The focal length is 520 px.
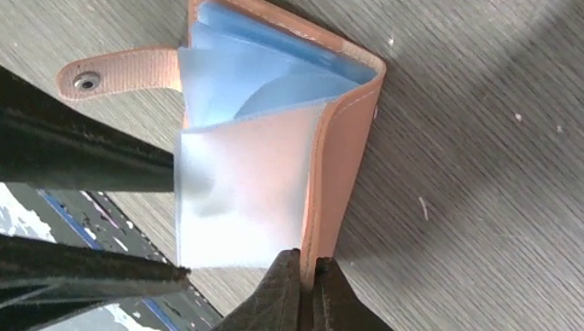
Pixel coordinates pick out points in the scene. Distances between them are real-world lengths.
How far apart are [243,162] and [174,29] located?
0.09m

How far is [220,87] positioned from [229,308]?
165 millimetres

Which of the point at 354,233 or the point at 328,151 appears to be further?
the point at 354,233

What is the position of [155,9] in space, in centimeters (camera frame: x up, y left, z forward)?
(6.3, 5.5, 22.0)

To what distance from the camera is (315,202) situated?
0.423 feet

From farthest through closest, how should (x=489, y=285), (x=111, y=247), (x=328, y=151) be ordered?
(x=111, y=247) > (x=489, y=285) > (x=328, y=151)

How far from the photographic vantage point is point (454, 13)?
0.485ft

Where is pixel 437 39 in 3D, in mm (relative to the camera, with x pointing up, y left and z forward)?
(37, -43, 155)

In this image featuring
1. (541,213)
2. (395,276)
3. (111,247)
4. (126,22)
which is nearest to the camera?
(541,213)

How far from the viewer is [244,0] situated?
18.1 centimetres

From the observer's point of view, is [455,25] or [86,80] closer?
[455,25]

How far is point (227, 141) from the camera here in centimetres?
15.2

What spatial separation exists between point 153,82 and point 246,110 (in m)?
0.06

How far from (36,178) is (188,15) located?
0.08 m

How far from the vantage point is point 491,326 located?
194 millimetres

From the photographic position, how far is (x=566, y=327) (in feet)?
0.57

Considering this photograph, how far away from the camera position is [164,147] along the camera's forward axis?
26.6cm

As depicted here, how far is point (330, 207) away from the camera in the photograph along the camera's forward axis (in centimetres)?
14.8

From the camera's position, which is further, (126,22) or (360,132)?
(126,22)

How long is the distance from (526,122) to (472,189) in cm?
3.0

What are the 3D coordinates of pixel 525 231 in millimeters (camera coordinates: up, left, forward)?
(-22, -77, 167)

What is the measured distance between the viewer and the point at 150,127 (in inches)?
10.40
